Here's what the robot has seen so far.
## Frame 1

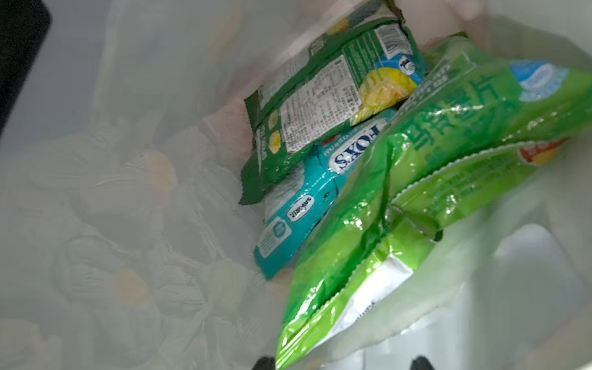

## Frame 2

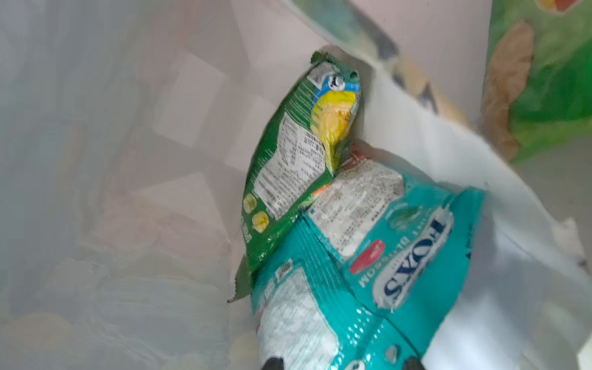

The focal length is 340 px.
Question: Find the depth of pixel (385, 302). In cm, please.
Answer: 12.4cm

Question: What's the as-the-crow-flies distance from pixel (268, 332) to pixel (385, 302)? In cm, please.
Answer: 6.9cm

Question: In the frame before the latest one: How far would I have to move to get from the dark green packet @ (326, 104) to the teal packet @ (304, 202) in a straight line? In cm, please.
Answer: 6.2cm

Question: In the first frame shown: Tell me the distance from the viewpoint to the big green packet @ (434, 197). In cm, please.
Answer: 12.5cm

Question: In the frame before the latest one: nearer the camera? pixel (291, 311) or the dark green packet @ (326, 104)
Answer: Pixel (291, 311)

